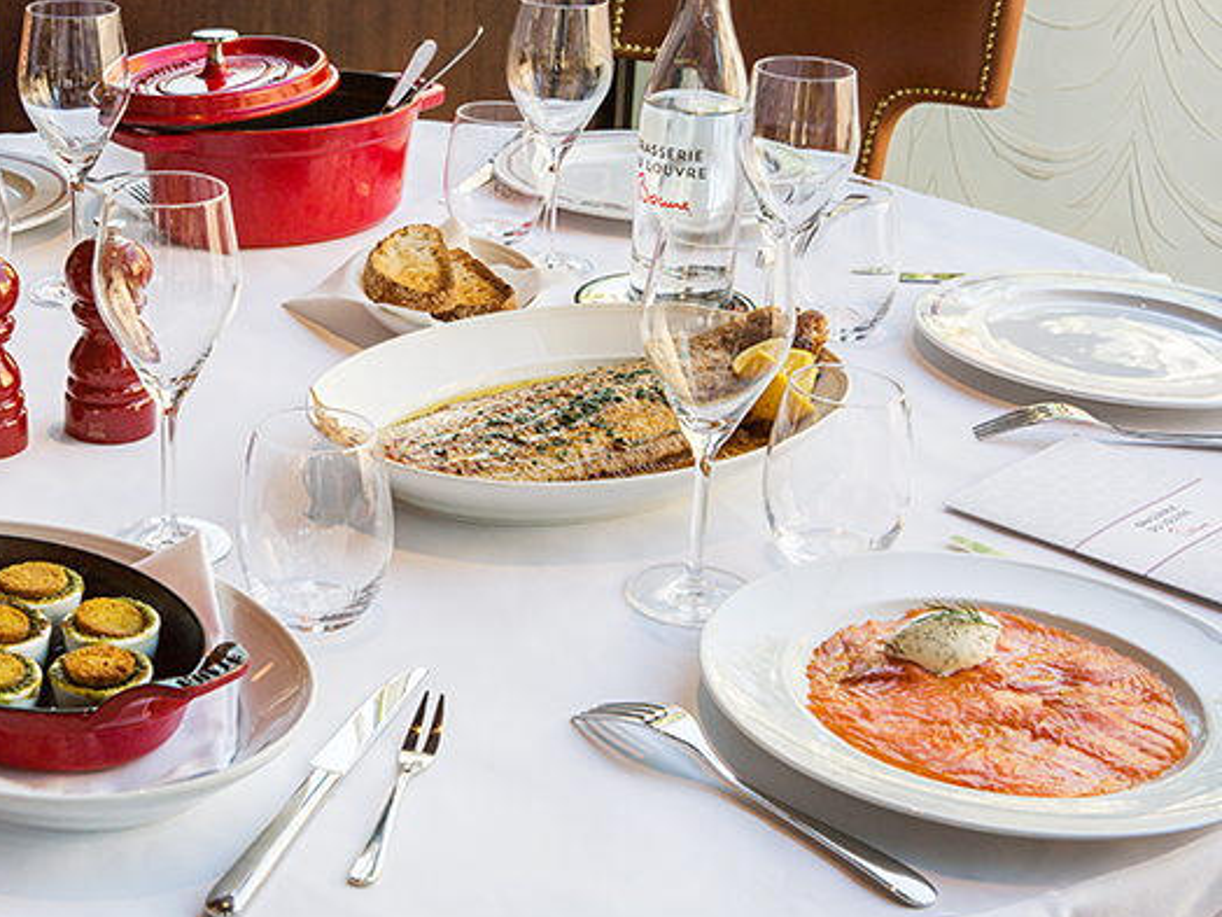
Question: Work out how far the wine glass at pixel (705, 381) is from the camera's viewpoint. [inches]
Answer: The camera is 44 inches from the wine glass at pixel (705, 381).

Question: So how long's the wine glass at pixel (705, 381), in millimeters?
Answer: 210 millimeters.

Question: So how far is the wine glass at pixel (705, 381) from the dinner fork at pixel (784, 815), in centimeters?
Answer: The distance is about 24 centimeters.

